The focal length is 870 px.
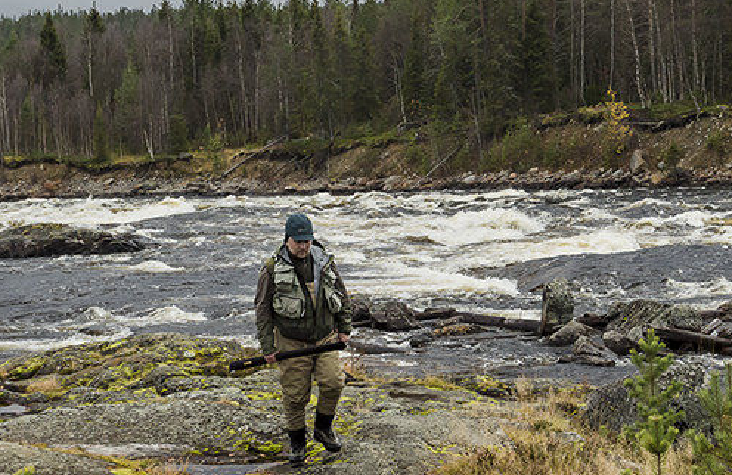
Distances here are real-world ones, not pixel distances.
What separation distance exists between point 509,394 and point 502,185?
5083 centimetres

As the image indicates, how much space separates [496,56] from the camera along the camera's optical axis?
72432 millimetres

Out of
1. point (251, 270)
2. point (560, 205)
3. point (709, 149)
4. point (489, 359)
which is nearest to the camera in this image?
point (489, 359)

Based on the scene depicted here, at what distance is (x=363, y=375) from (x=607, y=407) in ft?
15.3

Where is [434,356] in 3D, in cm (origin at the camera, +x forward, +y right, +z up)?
(1821, 151, -245)

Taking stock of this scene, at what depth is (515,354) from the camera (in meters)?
17.9

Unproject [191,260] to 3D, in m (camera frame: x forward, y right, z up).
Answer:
(36.06, -6.52, -0.85)

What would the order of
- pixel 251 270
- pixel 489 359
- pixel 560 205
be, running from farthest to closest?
pixel 560 205
pixel 251 270
pixel 489 359

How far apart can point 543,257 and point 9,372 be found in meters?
17.5

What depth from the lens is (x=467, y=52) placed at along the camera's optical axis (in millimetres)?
74624

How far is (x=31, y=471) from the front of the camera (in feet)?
23.1

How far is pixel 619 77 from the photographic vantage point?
242 feet

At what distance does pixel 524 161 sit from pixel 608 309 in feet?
157

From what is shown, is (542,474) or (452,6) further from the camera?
(452,6)

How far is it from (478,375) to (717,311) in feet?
22.3

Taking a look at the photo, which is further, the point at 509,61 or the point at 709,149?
the point at 509,61

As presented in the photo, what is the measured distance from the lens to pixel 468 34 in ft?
245

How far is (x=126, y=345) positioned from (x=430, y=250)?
59.2 ft

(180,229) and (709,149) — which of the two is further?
(709,149)

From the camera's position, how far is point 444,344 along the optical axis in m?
19.3

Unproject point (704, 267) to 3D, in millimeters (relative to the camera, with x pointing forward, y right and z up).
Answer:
(25464, 10422, -939)

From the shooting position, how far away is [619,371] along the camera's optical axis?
52.3 feet

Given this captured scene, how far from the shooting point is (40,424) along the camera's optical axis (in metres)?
11.7
